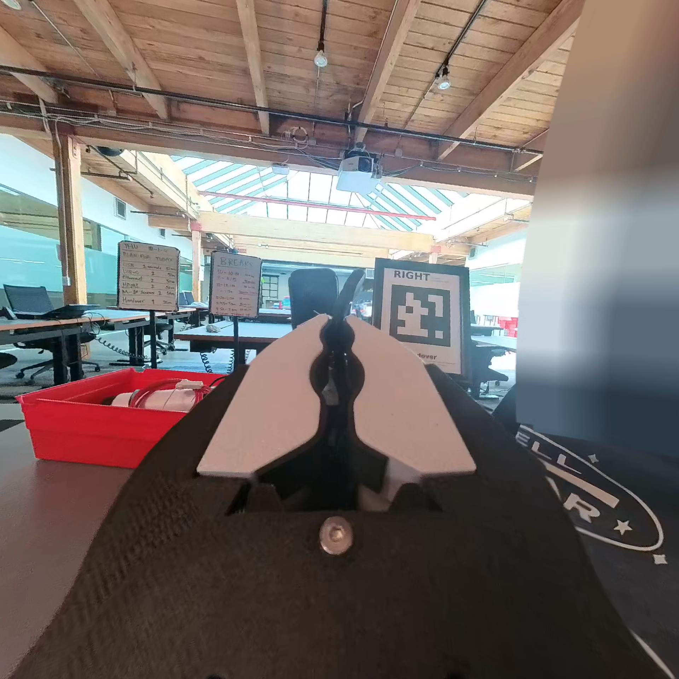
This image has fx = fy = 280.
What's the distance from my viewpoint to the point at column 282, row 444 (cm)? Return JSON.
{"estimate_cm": 6.9}
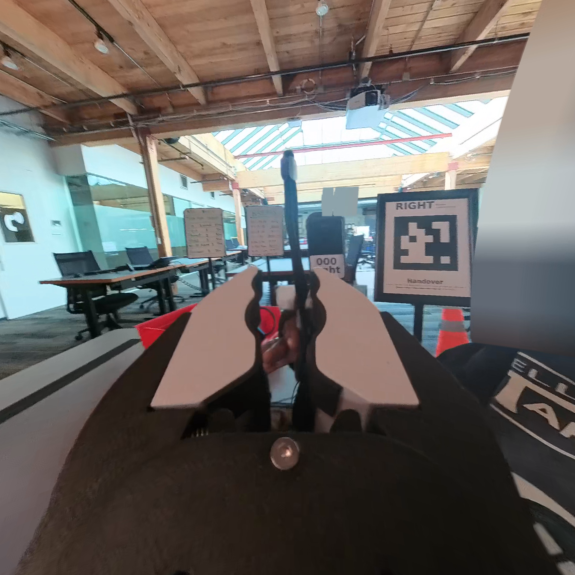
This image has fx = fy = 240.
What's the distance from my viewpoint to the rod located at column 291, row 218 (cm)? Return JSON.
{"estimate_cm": 14.0}
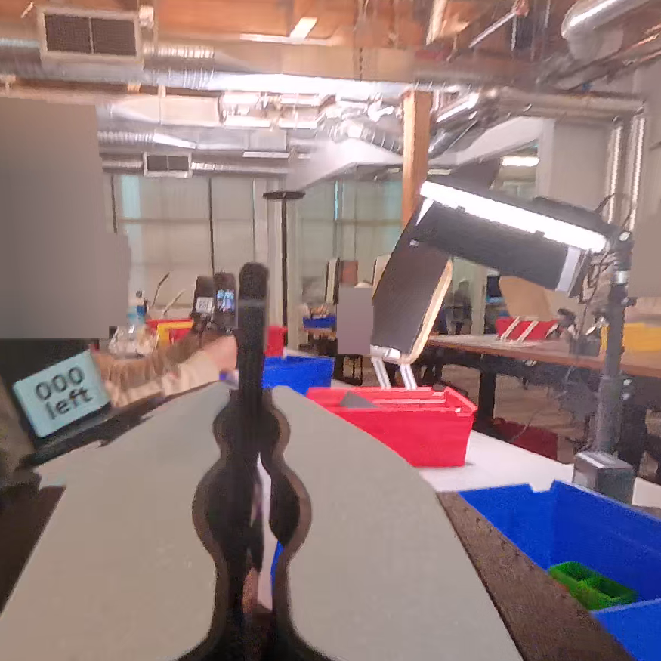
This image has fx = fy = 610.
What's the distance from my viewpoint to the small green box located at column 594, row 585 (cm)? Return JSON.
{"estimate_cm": 51.9}
